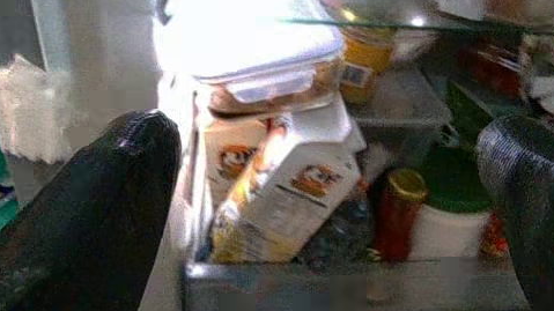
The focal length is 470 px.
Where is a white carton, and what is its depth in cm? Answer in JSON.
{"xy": [301, 172], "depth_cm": 39.5}
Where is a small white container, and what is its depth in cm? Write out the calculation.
Location: (443, 235)
Opposite edges: (413, 231), (480, 239)
Size in pixels = √((480 - 413)² + (239 - 231)²) = 67 px
Real size ≈ 7.0 cm
Distance = focal length · real size / size in pixels = 470 · 7.0 / 67 = 49.1 cm
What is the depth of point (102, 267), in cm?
6.6
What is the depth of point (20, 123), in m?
0.185
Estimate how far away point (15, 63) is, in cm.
17.4
